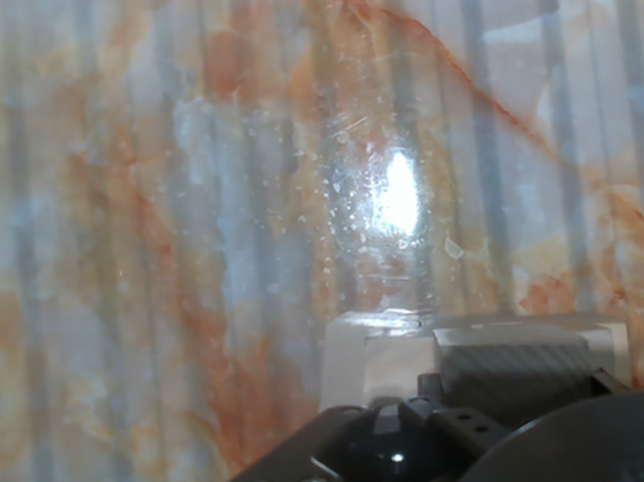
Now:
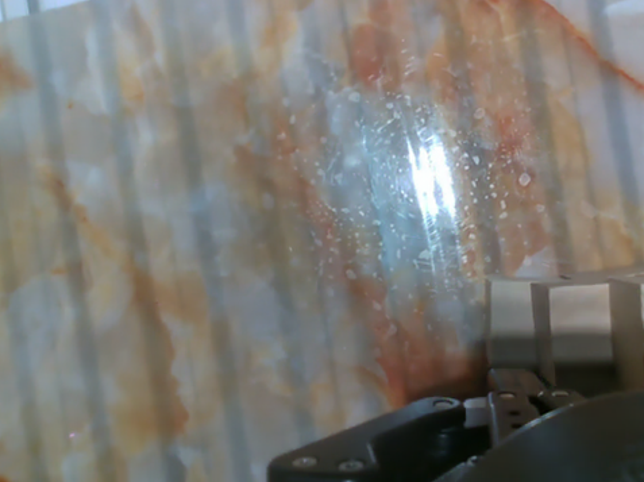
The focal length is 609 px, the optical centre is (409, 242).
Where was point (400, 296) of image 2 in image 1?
[242, 332]
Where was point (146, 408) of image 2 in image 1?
out of view
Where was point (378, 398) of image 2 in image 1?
[209, 448]
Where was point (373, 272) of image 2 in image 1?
[213, 304]
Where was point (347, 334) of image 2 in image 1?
[179, 372]
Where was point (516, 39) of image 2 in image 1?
[387, 61]
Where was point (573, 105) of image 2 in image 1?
[443, 136]
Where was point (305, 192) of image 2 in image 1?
[144, 210]
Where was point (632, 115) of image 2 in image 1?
[505, 151]
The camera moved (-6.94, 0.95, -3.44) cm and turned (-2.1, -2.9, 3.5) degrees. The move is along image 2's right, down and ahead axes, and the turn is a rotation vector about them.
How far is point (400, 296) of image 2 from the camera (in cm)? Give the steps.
Same point in image 1: (242, 332)
Lens distortion: small
Without the rotation = (242, 332) rotated by (2.1, 2.9, -3.5) degrees = (280, 317)
Disparity in x = 280 - 400 = -120 px
Pixels from centre = 280 - 409 = -129 px
Depth = (focal length · move right - pixels from centre · move ahead) / disparity = (609 · (-6.94) - (-129) · (-3.44)) / (-120) = (-4226.46 - 443.76) / (-120) = -4670.22 / (-120) = 38.9 cm
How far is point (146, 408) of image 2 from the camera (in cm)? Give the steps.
Same point in image 1: out of view, so can't triangulate
Depth ≈ 40.2 cm
